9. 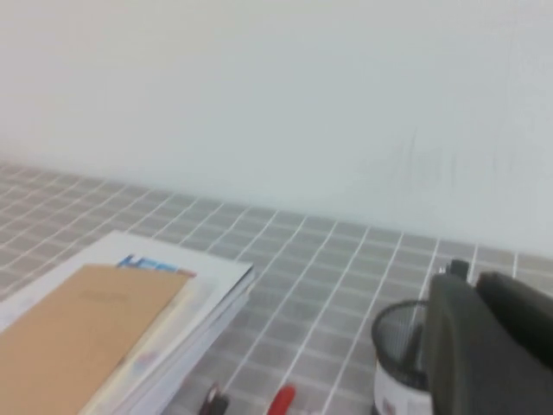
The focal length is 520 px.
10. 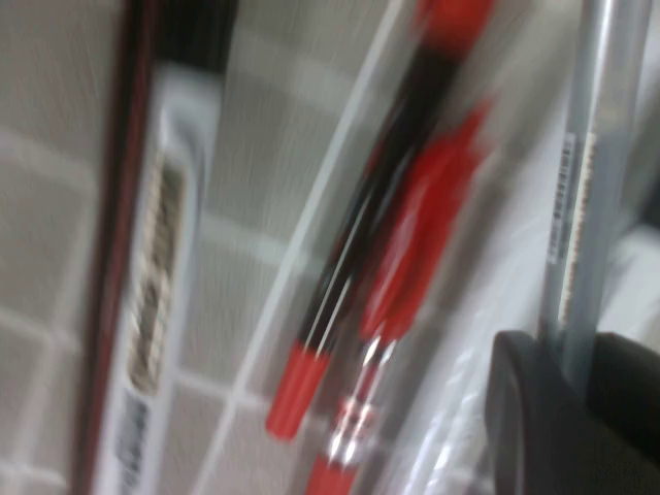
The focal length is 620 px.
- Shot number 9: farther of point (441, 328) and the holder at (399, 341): The holder at (399, 341)
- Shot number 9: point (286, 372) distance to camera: 51.6 cm
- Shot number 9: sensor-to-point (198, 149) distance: 82.3 cm
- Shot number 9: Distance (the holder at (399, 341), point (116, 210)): 57.3 cm
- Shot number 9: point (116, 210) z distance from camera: 85.1 cm
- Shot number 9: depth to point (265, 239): 74.5 cm
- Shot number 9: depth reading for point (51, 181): 98.2 cm
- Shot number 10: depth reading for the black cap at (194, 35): 14.7 cm
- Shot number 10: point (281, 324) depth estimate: 18.1 cm
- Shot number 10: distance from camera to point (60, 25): 15.5 cm
